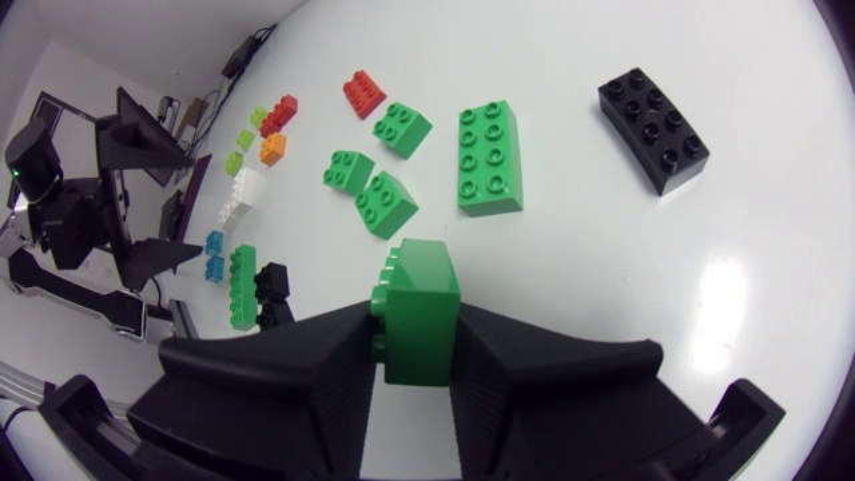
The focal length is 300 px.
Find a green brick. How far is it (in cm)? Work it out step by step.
Pixel: (417, 301)
Edge pixels: (368, 309), (458, 315)
Size in the image = √((458 - 368)² + (315 - 309)²) = 90 px
Physical size ≈ 2.6 cm
Depth = focal length · physical size / size in the image = 300 · 2.6 / 90 = 8.7 cm
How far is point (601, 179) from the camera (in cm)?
13.5
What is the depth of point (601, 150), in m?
0.14
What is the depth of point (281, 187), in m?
0.33
